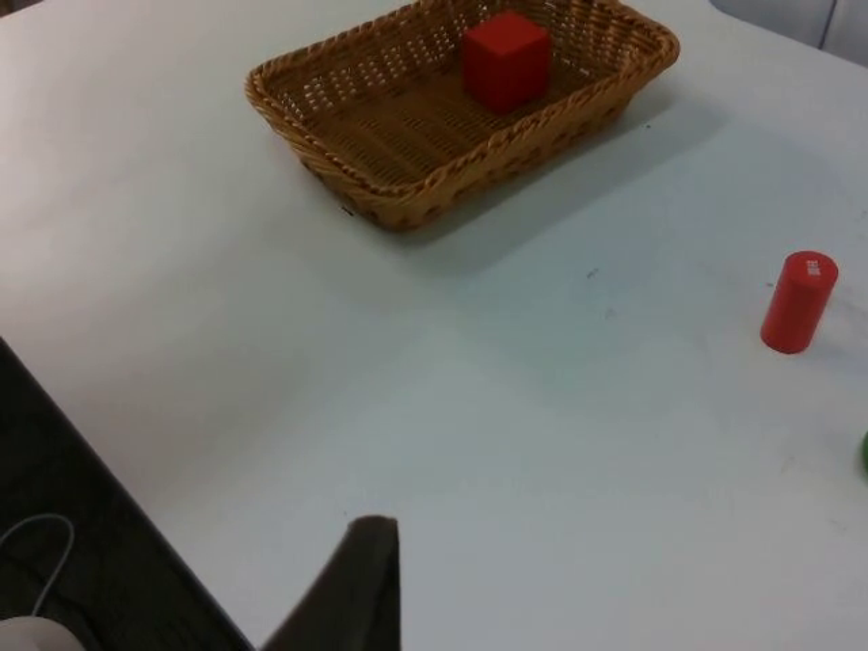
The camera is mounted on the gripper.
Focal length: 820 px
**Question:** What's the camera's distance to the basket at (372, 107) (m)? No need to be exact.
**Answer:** roughly 0.67 m

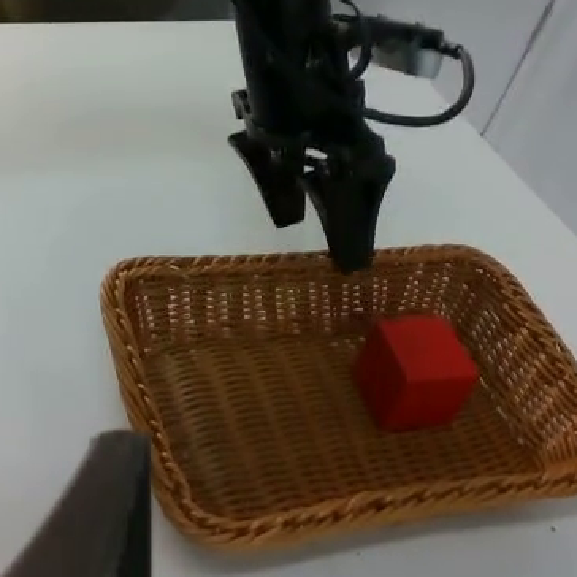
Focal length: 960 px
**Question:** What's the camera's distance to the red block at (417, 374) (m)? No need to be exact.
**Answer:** roughly 0.58 m

